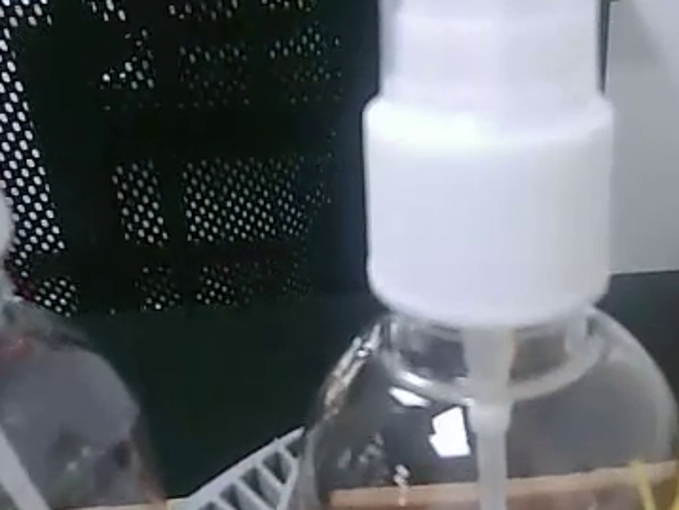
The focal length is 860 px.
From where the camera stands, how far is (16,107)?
773mm

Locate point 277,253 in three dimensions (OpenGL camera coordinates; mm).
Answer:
(-60, 2, -850)

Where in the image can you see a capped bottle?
(558, 429)

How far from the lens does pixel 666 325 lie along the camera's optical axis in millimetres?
290

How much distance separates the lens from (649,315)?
0.975 feet

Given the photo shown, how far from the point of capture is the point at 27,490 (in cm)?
9.6

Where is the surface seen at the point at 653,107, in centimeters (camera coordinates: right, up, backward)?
(56.8, 26.9, -153.0)

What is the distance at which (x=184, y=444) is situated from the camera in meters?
0.258

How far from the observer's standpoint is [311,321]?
12.52 inches

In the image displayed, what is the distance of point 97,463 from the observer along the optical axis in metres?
0.100

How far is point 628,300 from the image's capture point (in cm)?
30.8
